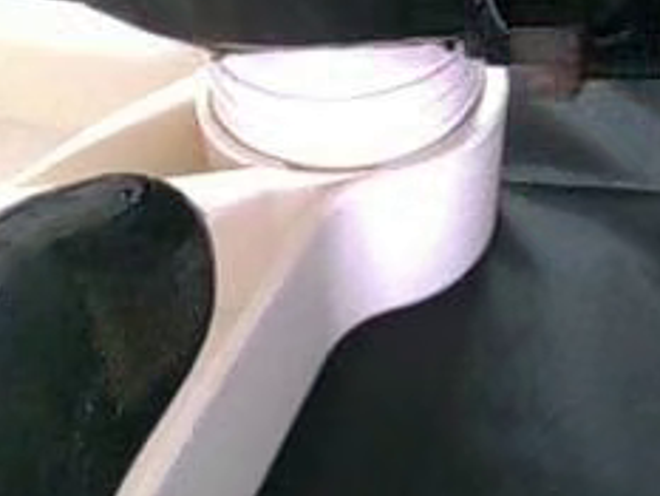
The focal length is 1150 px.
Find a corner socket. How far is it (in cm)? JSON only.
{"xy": [344, 157], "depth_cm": 20.5}
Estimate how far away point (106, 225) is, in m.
0.09
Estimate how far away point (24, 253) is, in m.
0.08
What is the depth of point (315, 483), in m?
0.21
